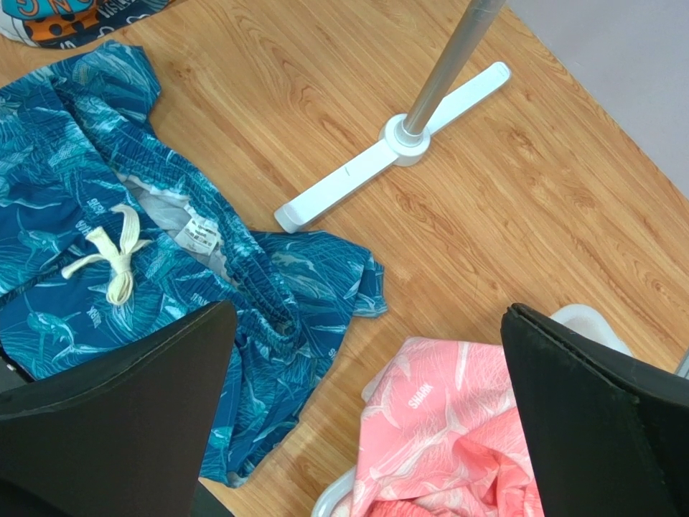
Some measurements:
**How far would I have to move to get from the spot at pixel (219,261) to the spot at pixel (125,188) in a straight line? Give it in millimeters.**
~106 mm

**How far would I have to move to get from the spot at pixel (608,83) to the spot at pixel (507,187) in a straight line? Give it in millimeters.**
~224 mm

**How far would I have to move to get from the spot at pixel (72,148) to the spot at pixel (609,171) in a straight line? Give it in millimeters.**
~653 mm

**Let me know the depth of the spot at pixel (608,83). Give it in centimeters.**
~62.6 cm

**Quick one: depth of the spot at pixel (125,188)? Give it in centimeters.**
~43.0 cm

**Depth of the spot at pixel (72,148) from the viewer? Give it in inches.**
~16.4 in

